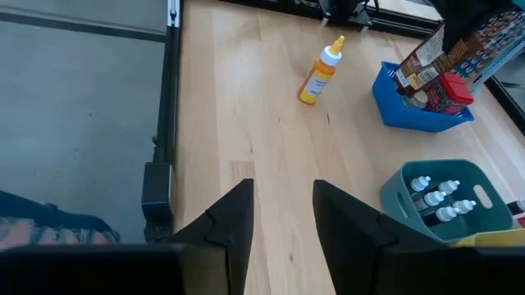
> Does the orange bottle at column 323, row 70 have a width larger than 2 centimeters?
yes
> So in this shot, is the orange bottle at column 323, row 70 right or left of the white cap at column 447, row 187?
left
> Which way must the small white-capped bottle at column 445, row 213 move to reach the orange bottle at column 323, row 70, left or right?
left
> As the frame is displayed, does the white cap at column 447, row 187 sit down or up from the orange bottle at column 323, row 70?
down
